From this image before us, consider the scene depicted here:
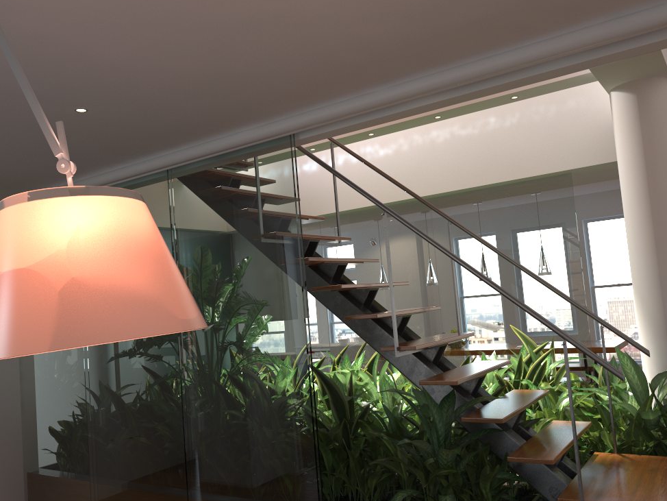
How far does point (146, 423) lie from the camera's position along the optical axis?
363 centimetres

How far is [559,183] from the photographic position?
4.71m

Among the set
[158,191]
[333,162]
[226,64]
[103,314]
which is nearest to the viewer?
[103,314]

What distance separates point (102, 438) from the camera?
387cm

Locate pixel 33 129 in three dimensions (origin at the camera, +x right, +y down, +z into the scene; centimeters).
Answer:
(-140, -56, 286)

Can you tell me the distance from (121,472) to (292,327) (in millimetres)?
1650

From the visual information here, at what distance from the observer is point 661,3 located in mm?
2069

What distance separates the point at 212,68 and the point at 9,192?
253cm

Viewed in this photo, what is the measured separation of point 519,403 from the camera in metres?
3.00

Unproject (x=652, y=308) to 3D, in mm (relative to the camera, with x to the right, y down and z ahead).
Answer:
(1837, 331, 3471)

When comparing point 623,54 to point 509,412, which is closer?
point 623,54

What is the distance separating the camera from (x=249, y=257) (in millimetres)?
3203

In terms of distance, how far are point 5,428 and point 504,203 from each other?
4143 millimetres

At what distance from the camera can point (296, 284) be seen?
3027 millimetres

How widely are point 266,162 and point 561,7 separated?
161cm

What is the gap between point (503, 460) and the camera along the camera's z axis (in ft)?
9.18

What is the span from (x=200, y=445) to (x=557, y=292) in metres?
2.14

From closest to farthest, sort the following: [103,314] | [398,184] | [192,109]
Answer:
1. [103,314]
2. [192,109]
3. [398,184]

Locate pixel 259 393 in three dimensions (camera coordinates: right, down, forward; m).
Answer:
(-0.38, 0.74, 3.14)

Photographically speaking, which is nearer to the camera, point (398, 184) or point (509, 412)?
point (509, 412)

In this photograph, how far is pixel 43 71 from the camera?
2.22 metres

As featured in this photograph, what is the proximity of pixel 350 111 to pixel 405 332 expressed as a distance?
4.38ft

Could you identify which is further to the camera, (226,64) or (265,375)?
(265,375)
